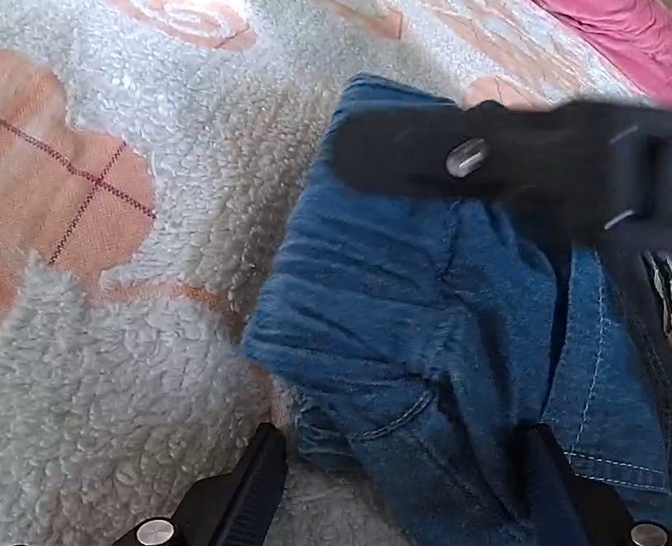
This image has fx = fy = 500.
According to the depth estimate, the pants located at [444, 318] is 10.5cm from the camera.
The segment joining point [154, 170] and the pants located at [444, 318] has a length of 8.9cm.
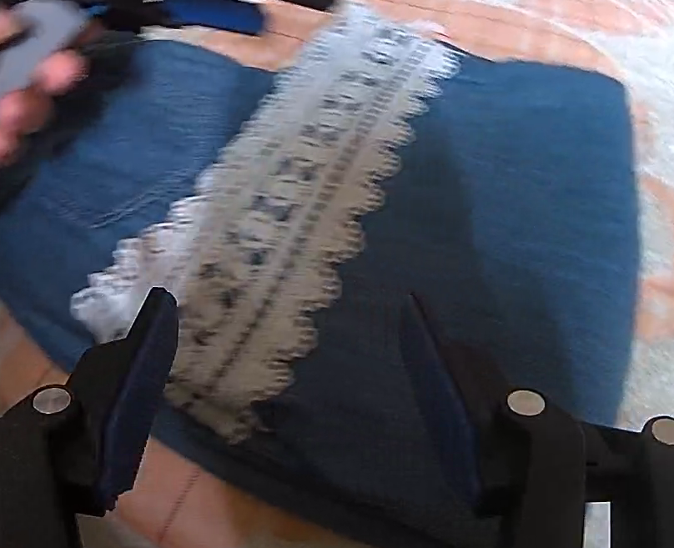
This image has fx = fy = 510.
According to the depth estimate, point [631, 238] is 17.0cm from the camera.
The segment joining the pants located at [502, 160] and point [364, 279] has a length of 7.6cm.
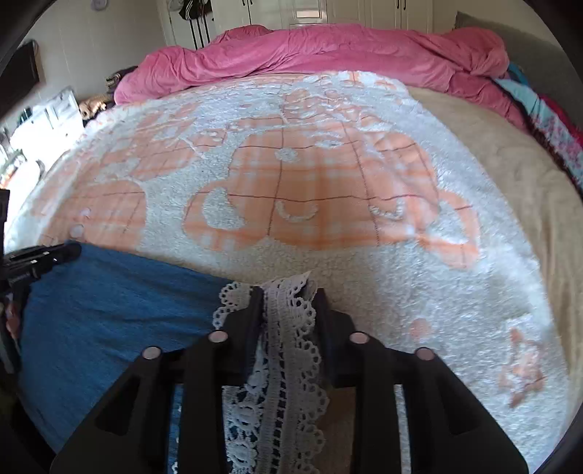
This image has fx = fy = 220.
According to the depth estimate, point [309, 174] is 19.0cm from the camera.
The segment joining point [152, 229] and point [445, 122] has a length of 45.3cm.
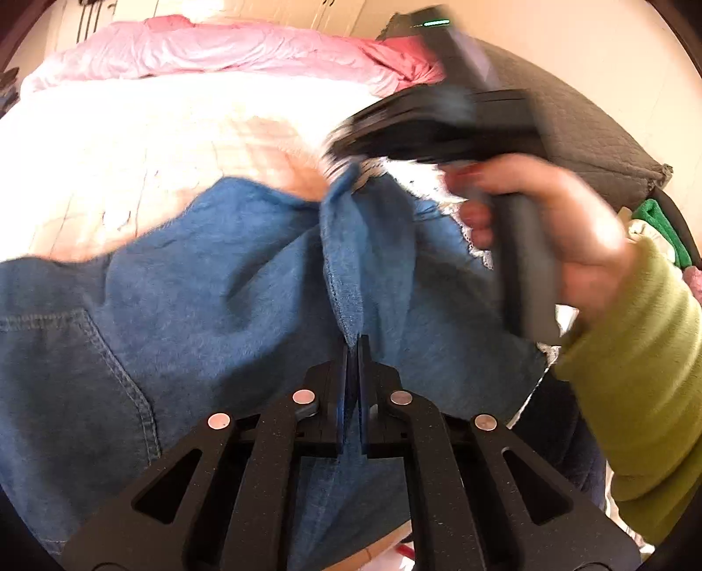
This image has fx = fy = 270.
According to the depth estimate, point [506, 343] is 18.7cm from the camera.
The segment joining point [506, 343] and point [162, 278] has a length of 24.1cm.
